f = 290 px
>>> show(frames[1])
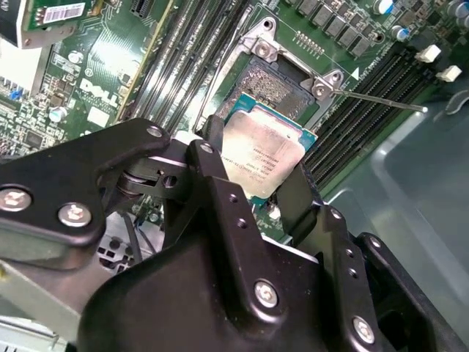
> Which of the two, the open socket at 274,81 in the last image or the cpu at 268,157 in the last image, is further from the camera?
the open socket
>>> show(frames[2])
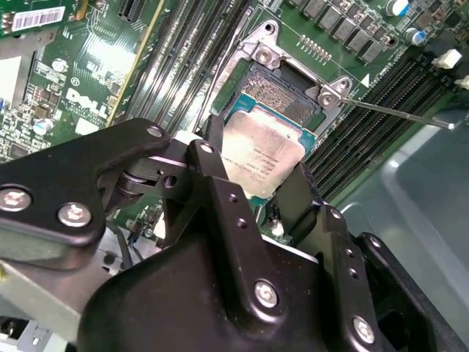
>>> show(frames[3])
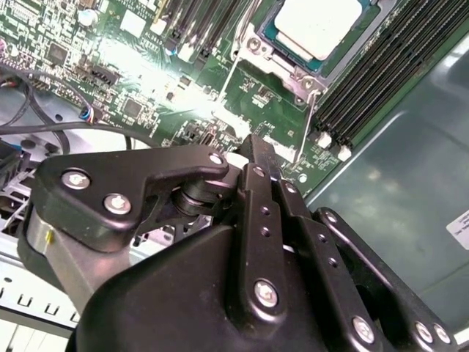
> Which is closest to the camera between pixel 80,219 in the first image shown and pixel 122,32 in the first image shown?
pixel 80,219 in the first image shown
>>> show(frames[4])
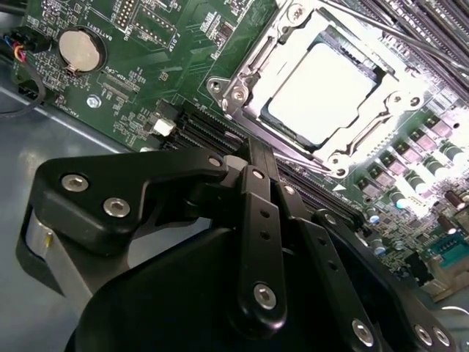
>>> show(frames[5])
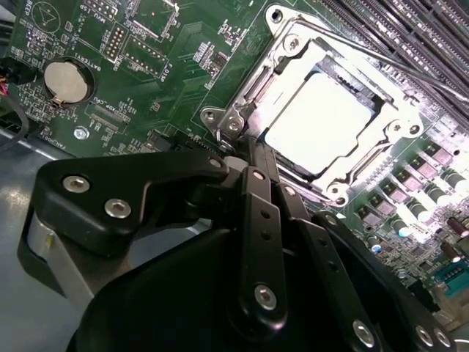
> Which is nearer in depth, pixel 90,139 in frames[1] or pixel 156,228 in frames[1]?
pixel 90,139 in frames[1]
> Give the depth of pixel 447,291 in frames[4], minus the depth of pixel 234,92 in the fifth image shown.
5.8 centimetres
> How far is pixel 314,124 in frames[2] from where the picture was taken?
19.0 centimetres
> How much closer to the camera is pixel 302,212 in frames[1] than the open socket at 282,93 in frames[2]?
4.2 centimetres
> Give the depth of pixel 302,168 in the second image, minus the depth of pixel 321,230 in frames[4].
5.0 centimetres
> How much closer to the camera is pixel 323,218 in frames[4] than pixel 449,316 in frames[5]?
7.5 centimetres
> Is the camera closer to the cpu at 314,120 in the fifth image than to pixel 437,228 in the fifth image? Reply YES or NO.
YES
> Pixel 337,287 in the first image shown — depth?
7.9 centimetres
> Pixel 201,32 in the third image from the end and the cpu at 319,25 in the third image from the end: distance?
7.4 centimetres
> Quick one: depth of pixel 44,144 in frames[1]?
22.3 centimetres
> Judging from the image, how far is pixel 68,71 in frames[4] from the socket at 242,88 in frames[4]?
9.1 centimetres
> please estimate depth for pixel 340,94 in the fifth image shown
13.9 centimetres
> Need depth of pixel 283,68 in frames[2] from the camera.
17.0 centimetres
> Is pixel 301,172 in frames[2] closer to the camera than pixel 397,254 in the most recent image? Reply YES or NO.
YES
